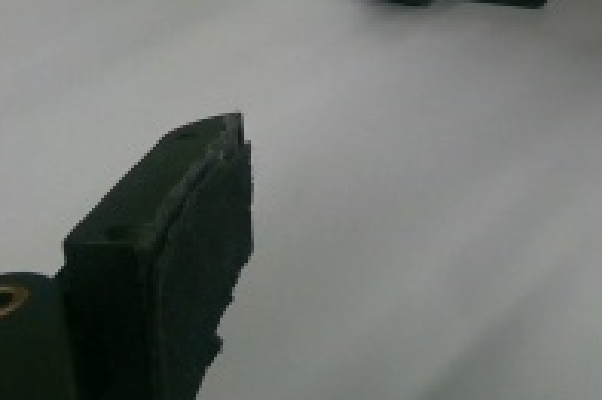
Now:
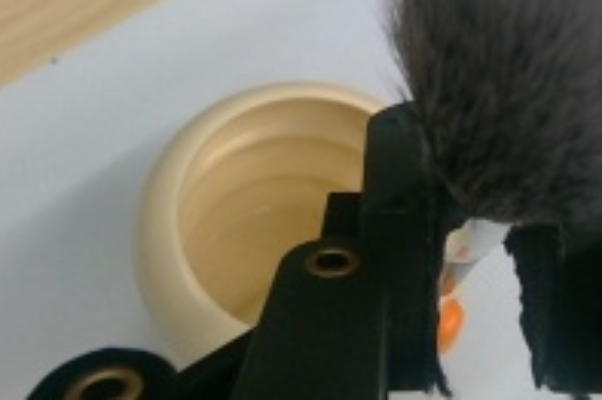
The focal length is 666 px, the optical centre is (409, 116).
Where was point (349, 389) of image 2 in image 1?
on the gripper
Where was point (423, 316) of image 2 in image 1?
on the gripper
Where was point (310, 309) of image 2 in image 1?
on the gripper
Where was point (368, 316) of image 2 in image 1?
on the gripper
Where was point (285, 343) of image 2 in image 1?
on the gripper
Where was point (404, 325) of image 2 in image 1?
on the gripper
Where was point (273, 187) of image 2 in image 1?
out of view
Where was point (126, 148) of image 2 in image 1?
out of view
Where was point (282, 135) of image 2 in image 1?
out of view
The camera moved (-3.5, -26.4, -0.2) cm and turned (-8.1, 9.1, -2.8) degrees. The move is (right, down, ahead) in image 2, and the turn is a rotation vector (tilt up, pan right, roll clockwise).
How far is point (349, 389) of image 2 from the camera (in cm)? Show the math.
Match in image 1: it moves with the camera, so can't triangulate
Depth ≈ 5.6 cm
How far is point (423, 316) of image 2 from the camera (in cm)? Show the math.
Match in image 1: it moves with the camera, so can't triangulate
Depth ≈ 7.7 cm
